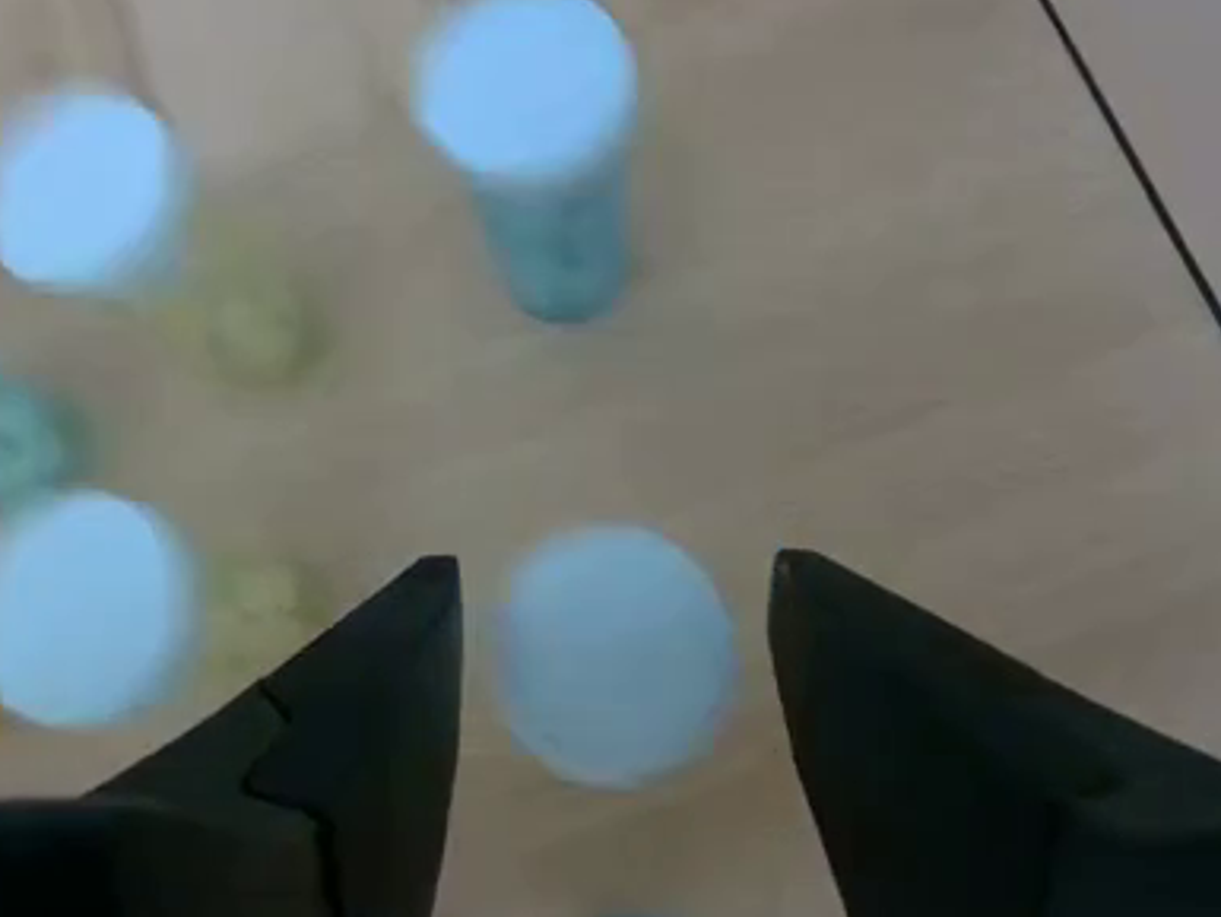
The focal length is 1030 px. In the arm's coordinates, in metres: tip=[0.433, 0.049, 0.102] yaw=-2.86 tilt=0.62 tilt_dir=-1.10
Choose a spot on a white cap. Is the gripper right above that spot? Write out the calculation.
White cap: pixel (613, 655)
Spot straight below the gripper: (615, 601)
Error right in the image ~ 0.000 m
Error up in the image ~ -0.006 m
Image right, in the arm's axes = (cos(yaw), sin(yaw)) = (cos(-2.86), sin(-2.86)) = (-0.961, -0.278)
Image up, in the arm's axes = (-sin(yaw), cos(yaw)) = (0.278, -0.961)
Move = error right * image right + error up * image up = 0.000 * (-0.961, -0.278) + (-0.006) * (0.278, -0.961) = (-0.002, 0.006) m
Target = tip + move = (0.433, 0.049) + (-0.002, 0.006) = (0.431, 0.055) m
Distance to move = sqrt((-0.002)**2 + 0.006**2) = 0.006 m
Lined up (within 0.02 m)? 0.006 < 0.02, so yes
